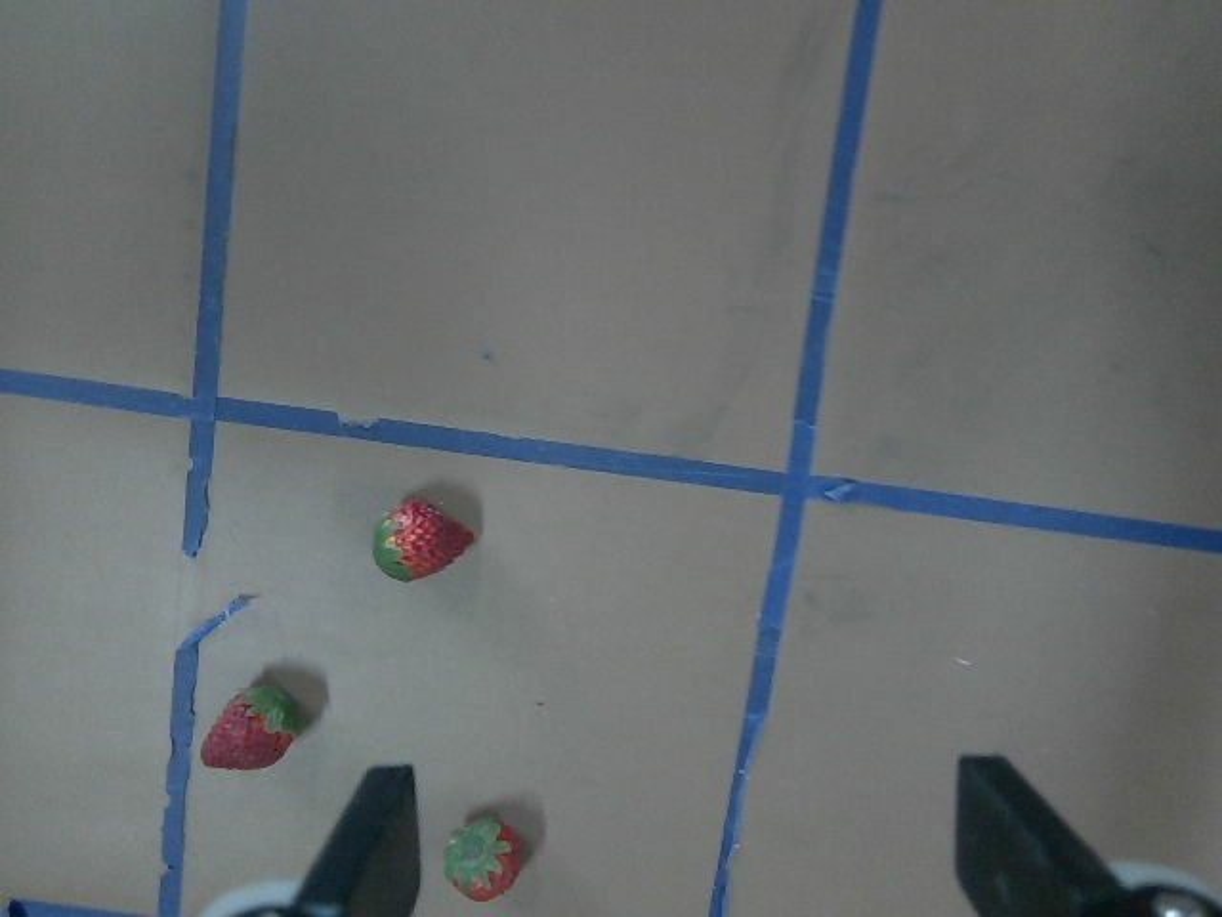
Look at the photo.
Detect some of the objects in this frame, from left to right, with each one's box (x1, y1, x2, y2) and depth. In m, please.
1. red strawberry: [200, 686, 302, 770]; 0.354 m
2. red strawberry: [374, 499, 475, 581]; 0.341 m
3. red strawberry: [445, 818, 523, 902]; 0.371 m

